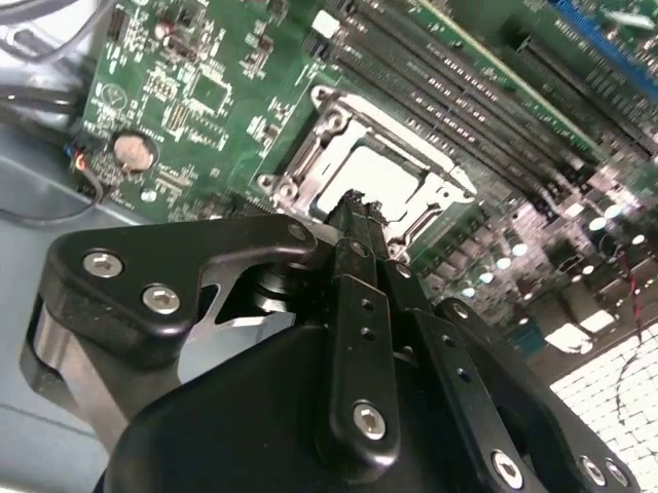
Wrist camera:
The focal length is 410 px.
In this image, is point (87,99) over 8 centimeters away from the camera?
yes
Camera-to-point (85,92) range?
around 21.4 centimeters
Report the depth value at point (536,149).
around 19.9 centimeters
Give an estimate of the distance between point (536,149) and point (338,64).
around 10.5 centimeters
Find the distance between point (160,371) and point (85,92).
around 20.3 centimeters
